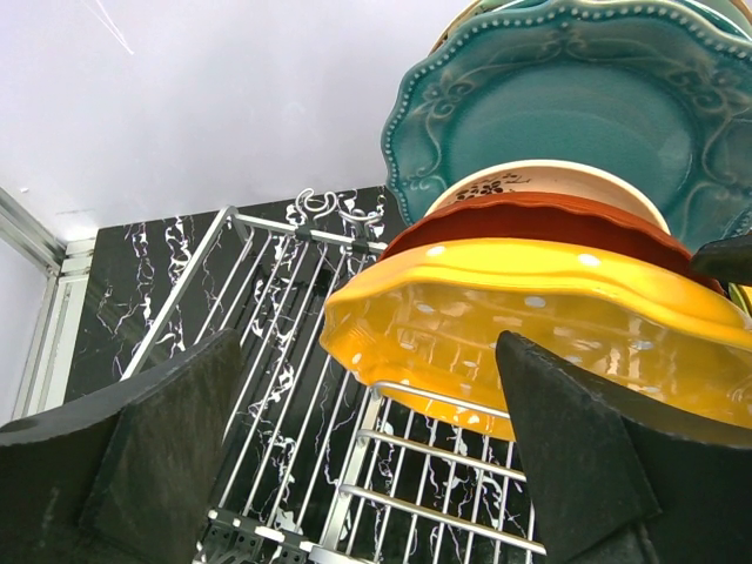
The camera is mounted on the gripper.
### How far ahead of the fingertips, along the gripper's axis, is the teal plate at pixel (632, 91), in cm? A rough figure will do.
13 centimeters

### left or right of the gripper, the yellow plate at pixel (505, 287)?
right

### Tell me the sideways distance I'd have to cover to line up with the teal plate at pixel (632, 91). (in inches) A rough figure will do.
5 inches to the right

